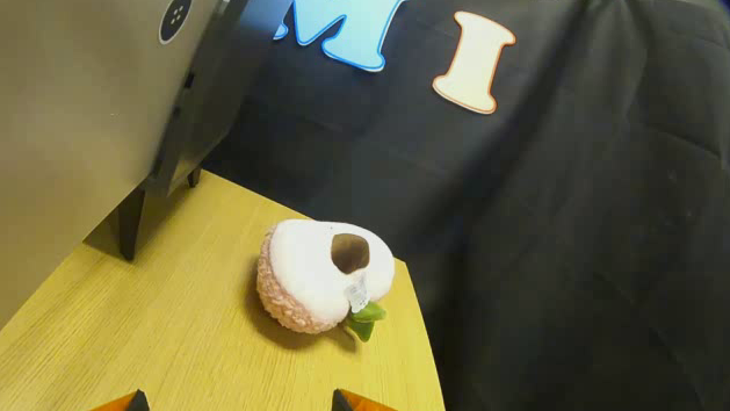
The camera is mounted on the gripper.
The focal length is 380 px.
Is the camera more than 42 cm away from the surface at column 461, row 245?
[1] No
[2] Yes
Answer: 2
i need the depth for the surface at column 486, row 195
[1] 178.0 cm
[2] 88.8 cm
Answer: 2
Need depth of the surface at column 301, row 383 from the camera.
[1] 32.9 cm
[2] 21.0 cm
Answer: 1
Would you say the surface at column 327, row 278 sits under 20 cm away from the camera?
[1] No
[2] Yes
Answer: 1
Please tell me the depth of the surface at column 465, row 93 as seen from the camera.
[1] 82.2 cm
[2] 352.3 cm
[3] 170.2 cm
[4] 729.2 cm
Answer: 1
